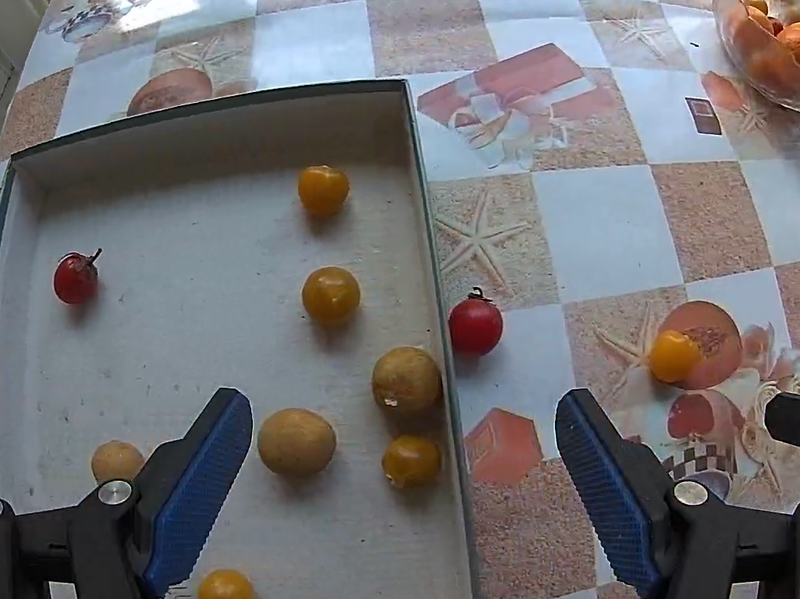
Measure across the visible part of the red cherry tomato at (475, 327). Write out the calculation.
Physical size ≈ 2.1 cm
Edges: (455, 307), (494, 346)
Size in the image = √((494 - 455)² + (346 - 307)²) = 55 px
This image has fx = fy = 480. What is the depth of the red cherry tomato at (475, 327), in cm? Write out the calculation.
Depth = focal length × physical size / size in the image = 480 × 2.1 / 55 = 18.3 cm
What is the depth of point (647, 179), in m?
0.217
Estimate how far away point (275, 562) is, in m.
0.162
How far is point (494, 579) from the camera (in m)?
0.164
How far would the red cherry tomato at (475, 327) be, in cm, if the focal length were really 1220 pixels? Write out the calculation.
Depth = focal length × physical size / size in the image = 1220 × 2.1 / 55 = 46.6 cm
